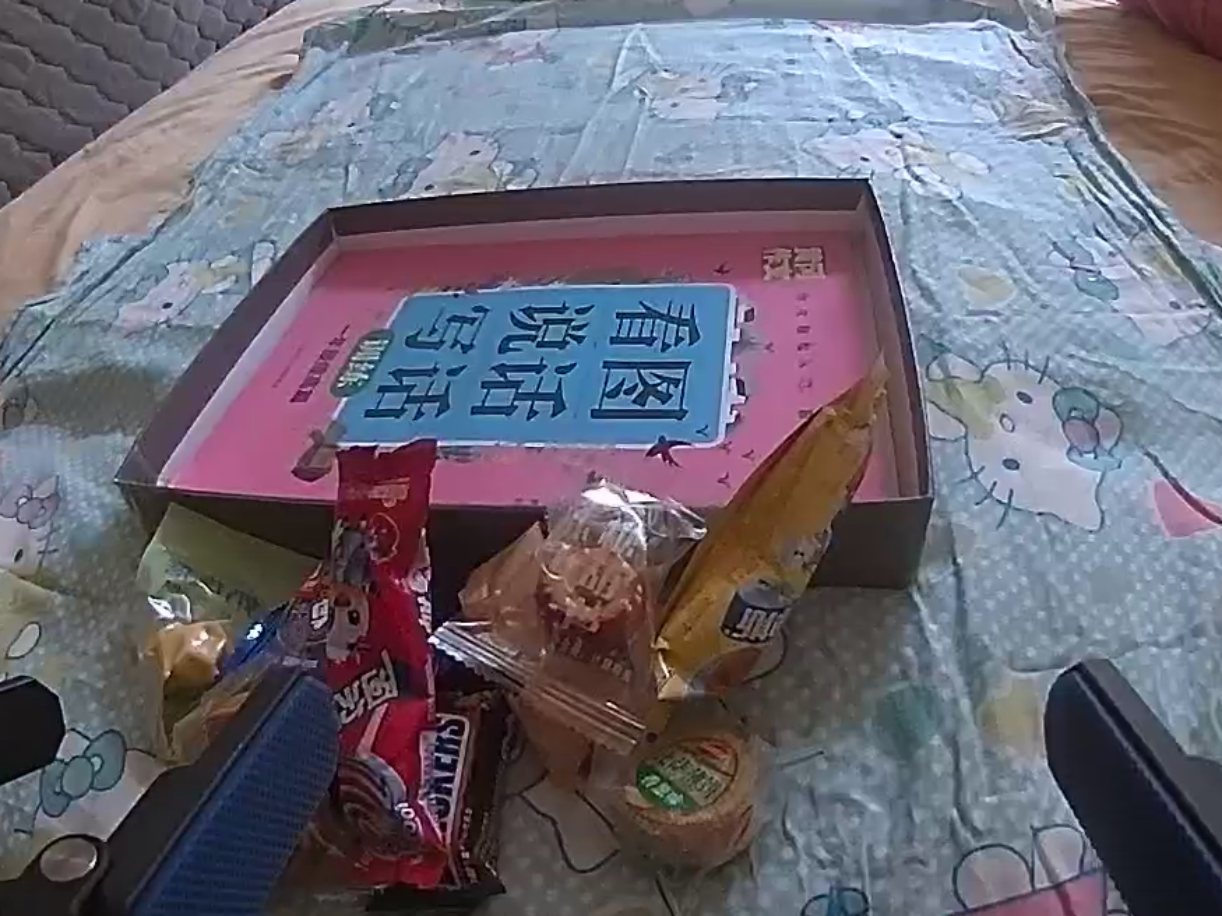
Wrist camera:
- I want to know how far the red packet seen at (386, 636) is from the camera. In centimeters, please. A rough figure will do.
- 20 centimeters.
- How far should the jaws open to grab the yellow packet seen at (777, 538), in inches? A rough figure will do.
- 1 inch.
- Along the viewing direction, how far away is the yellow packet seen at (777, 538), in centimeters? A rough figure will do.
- 22 centimeters.
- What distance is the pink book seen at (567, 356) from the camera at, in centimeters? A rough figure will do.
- 37 centimeters.
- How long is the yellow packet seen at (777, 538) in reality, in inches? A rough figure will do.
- 3 inches.
